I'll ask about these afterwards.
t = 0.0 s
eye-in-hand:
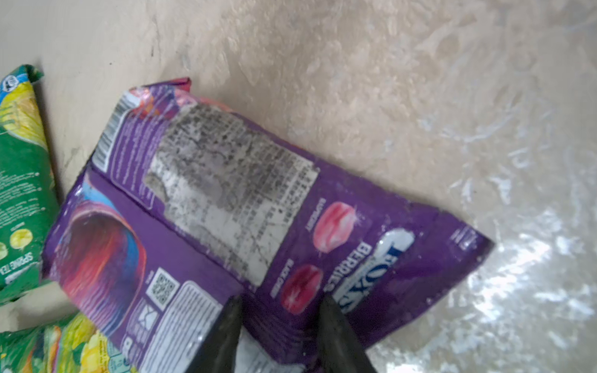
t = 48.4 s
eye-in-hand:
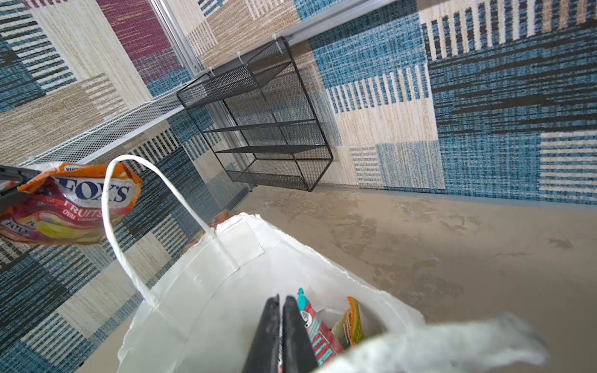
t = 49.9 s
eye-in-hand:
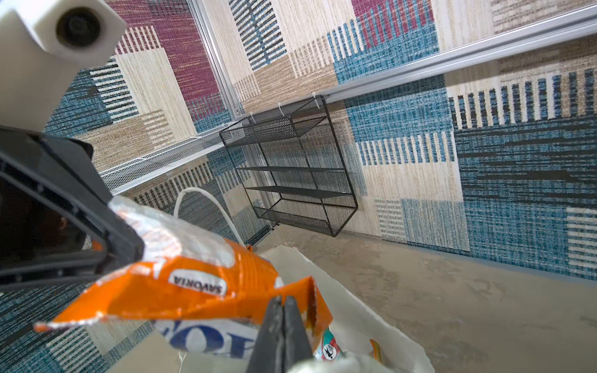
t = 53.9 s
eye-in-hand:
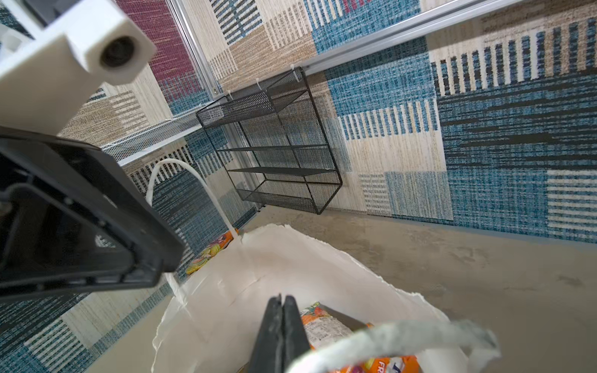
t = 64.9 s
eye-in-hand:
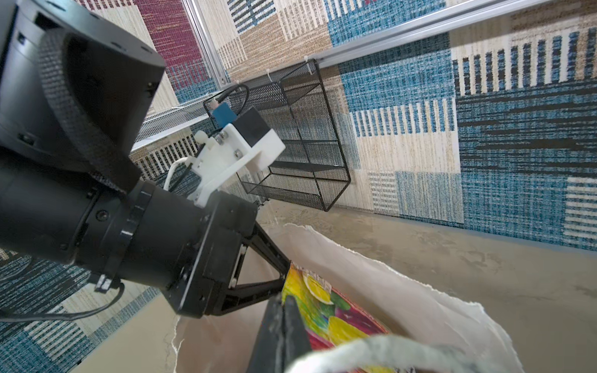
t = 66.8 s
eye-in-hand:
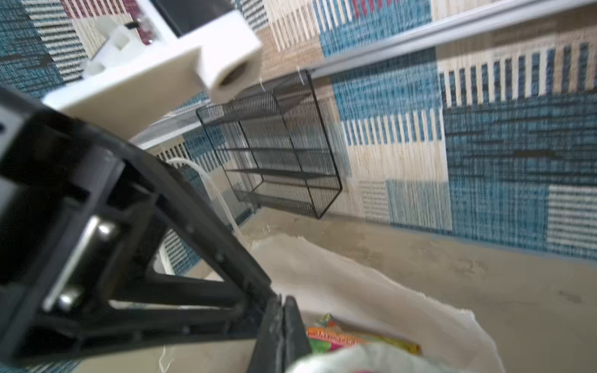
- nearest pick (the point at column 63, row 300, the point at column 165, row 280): the point at column 63, row 300
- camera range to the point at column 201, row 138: 31.9 inches
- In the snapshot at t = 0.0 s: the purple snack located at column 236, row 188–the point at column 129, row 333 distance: 2.8 inches
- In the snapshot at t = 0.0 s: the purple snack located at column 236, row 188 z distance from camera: 3.6 inches
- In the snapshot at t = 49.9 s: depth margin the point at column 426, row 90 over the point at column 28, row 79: 15.5 inches
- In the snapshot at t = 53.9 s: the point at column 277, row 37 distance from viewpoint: 23.4 inches
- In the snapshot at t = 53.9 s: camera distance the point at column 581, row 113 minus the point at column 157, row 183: -13.5 inches
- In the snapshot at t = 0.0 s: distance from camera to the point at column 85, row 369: 5.3 inches
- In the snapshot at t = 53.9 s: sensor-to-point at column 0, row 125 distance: 4.2 inches
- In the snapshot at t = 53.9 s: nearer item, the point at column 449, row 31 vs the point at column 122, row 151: the point at column 449, row 31
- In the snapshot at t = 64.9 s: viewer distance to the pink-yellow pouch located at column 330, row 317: 7.8 inches
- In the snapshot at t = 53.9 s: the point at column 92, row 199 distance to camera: 4.2 inches
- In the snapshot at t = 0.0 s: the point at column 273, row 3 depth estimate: 4.6 inches
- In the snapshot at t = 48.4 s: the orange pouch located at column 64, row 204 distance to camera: 10.1 inches
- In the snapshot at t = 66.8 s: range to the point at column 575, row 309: 15.3 inches
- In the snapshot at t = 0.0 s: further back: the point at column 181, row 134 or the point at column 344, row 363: the point at column 181, row 134
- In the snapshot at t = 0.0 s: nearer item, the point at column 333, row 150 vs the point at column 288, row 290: the point at column 288, row 290
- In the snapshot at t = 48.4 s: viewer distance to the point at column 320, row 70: 22.3 inches
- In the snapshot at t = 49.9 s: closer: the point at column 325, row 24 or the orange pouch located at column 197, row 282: the orange pouch located at column 197, row 282
